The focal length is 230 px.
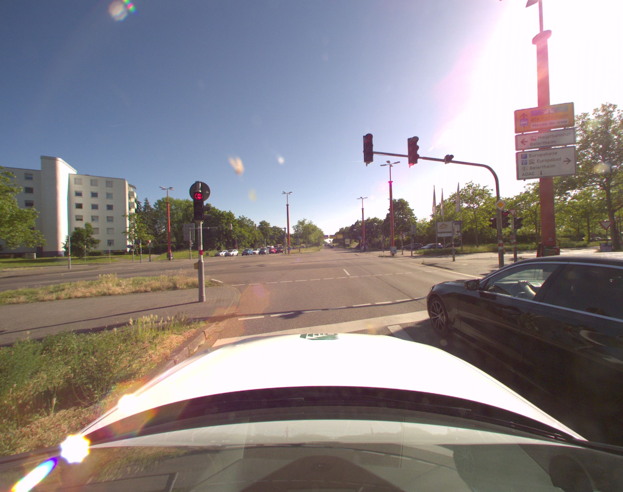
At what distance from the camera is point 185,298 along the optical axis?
24.5ft

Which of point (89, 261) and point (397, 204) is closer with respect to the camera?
point (89, 261)

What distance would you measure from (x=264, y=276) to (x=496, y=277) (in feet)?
34.7

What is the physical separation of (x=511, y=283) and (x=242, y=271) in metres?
14.0

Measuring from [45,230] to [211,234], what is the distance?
31.8 meters

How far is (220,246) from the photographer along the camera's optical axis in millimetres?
68255

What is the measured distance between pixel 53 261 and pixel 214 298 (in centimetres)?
5519

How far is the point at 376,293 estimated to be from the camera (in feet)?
24.3

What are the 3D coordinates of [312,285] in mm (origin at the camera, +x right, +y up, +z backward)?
(-127, -1636, -9571)

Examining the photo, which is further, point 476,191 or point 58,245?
point 58,245

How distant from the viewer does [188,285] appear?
950cm

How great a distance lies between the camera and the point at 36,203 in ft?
162

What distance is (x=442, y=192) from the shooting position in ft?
120

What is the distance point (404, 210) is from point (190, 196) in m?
64.5

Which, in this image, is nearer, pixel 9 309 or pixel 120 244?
pixel 9 309

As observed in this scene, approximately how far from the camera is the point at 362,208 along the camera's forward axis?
54.9m

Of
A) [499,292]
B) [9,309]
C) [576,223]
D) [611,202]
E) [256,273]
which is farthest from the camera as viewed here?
[576,223]

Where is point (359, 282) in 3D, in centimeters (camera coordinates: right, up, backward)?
(183, -158, -979)

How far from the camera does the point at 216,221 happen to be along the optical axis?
7145 centimetres

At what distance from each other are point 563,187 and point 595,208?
3.86 meters

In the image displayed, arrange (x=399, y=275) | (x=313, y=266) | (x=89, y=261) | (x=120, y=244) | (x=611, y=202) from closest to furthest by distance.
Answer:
(x=399, y=275), (x=313, y=266), (x=611, y=202), (x=89, y=261), (x=120, y=244)

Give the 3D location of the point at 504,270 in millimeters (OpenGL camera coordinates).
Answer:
(2300, -316, -2839)

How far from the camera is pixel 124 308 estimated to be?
6274 mm
